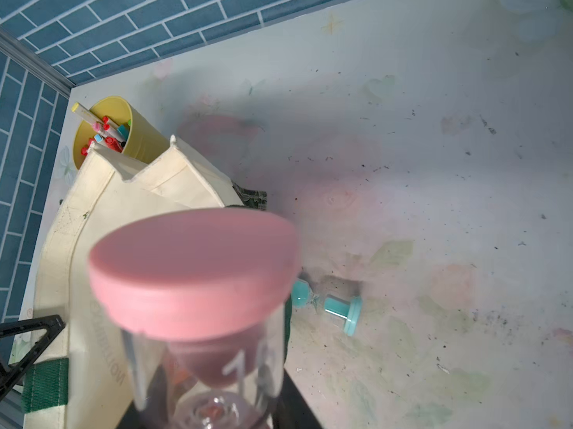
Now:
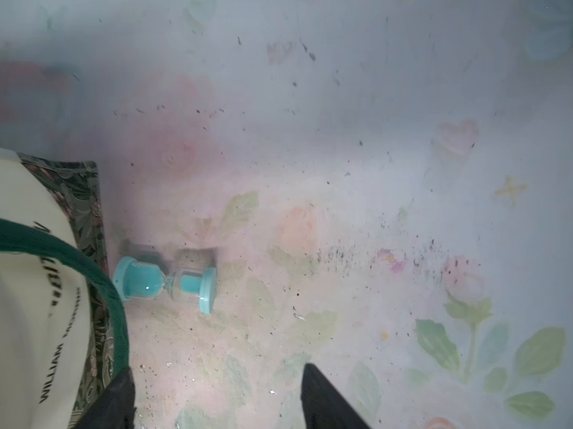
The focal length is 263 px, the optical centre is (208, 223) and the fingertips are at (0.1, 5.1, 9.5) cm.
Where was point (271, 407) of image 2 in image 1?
out of view
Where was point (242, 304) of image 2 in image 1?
[380, 339]
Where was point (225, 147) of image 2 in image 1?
[385, 198]
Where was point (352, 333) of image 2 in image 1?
[508, 405]
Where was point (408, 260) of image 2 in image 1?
out of view
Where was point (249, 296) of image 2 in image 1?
[389, 333]
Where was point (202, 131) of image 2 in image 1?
[364, 182]
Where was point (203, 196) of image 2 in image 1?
[357, 236]
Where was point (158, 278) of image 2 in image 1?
[306, 293]
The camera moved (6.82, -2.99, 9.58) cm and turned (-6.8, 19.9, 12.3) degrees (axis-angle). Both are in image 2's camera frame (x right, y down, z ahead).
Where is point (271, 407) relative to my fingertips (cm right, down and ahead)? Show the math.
In image 1: out of view, so can't triangulate
Estimated depth: about 27.7 cm
Right of the camera: about 6.6 cm
Down from the camera: about 18.2 cm
From the fingertips = (right, down, depth) - fingertips = (6.6, 18.2, 27.7) - (0.1, 5.1, 9.5) = (6.5, 13.1, 18.2) cm
Between the fingers? no
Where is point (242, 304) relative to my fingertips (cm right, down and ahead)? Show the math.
In image 1: (380, 339)
Lens distortion: small
Corrected for the turn = (380, 339) rotated by (6.8, -19.9, -12.3) degrees = (280, 266)
Parallax in x = 280 - 242 = 38 px
Pixels from centre = 280 - 208 = 72 px
Depth = (focal length * move right - pixels from centre * move ahead) / parallax = (263 * 6.82 - 72 * 9.58) / 38 = (1793.66 - 689.76) / 38 = 1103.9 / 38 = 29.1 cm
Right of the camera: about 3.7 cm
Down from the camera: about 8.4 cm
From the fingertips = (right, down, depth) - fingertips = (3.7, 8.4, 29.1) - (0.1, 5.1, 9.5) = (3.6, 3.3, 19.6) cm
Between the fingers? no
